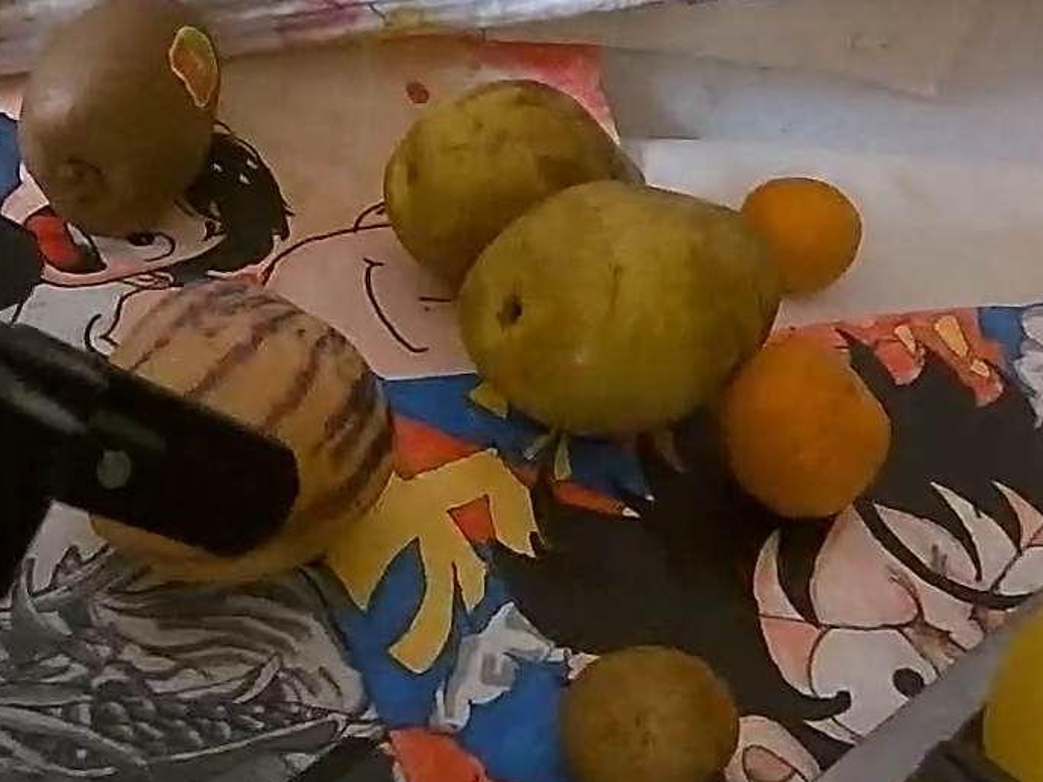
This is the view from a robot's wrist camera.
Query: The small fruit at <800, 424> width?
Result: 0.036 m
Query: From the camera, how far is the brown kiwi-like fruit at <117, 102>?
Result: 0.235 m
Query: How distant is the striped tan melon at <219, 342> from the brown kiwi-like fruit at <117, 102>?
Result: 0.109 m
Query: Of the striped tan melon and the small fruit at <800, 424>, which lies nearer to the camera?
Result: the striped tan melon
